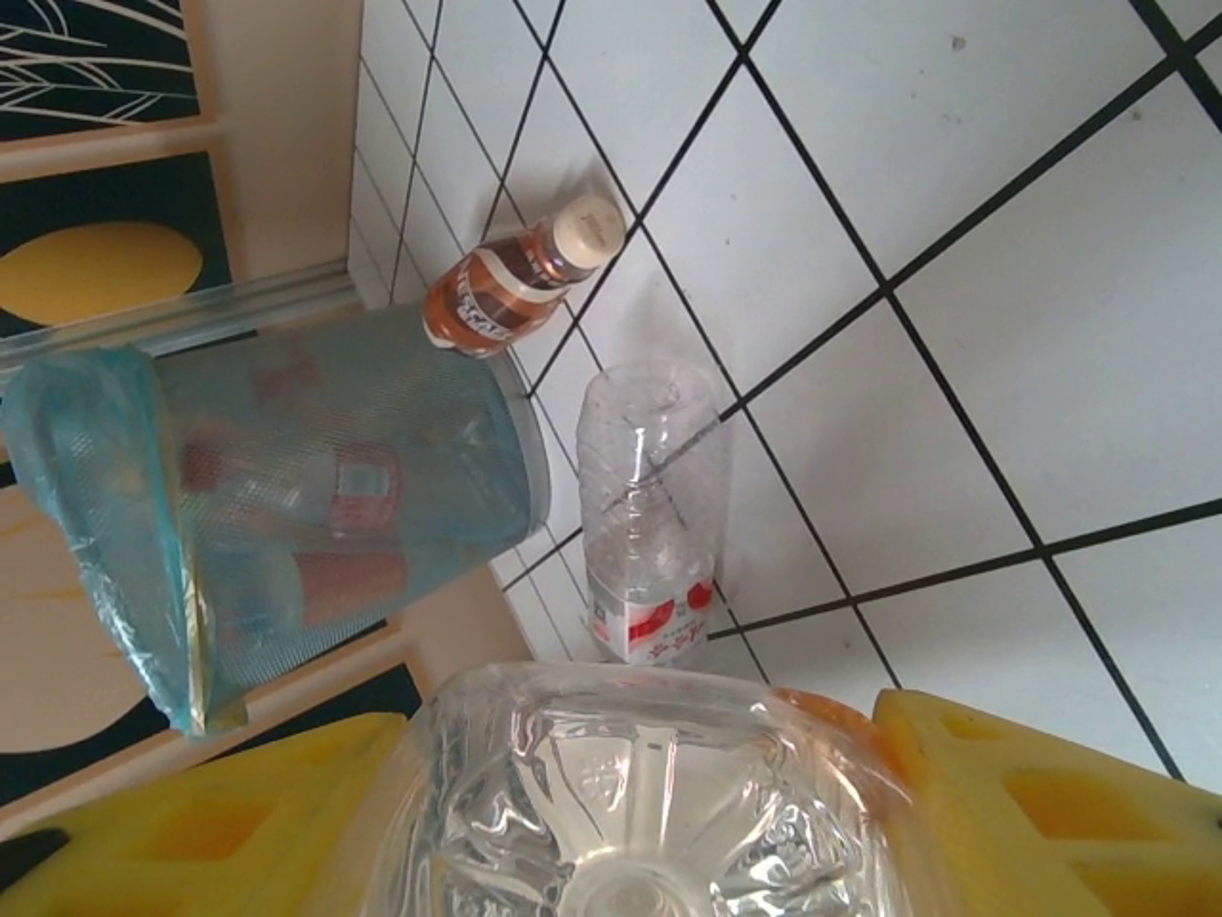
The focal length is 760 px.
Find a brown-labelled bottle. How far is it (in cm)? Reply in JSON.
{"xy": [506, 287], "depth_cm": 39.8}
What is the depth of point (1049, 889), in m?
0.05
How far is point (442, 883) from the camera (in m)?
0.09
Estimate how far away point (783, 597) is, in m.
0.37
